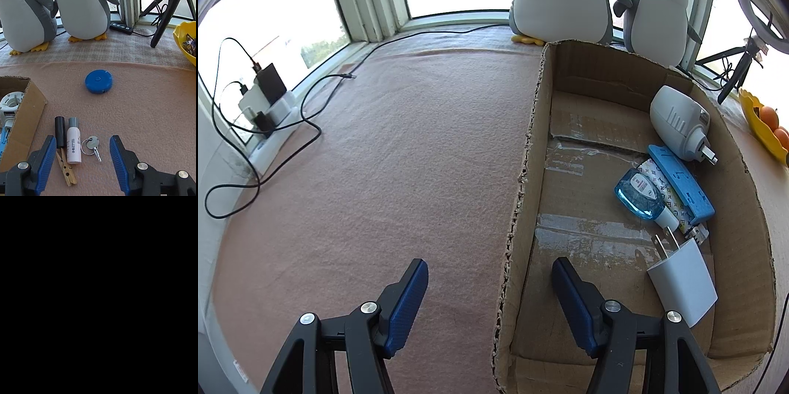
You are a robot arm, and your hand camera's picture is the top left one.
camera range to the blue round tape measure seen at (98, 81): 25 cm.
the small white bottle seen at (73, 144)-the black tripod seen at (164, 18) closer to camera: The small white bottle.
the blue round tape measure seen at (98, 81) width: 5 cm.
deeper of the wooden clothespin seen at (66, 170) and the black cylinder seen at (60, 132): The black cylinder.
